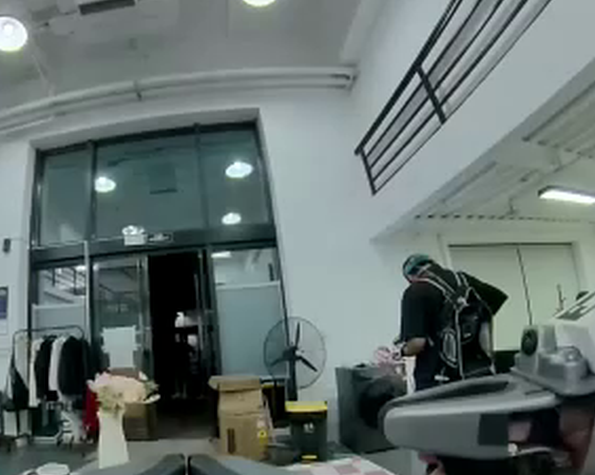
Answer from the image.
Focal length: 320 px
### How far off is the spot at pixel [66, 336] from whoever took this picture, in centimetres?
About 273 cm

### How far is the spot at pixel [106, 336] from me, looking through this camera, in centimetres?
About 321 cm

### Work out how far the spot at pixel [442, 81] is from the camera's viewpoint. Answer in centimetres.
About 300 cm

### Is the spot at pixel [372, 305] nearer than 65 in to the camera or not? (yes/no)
No

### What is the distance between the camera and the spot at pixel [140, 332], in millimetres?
About 3363 mm

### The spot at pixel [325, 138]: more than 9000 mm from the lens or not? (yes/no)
No

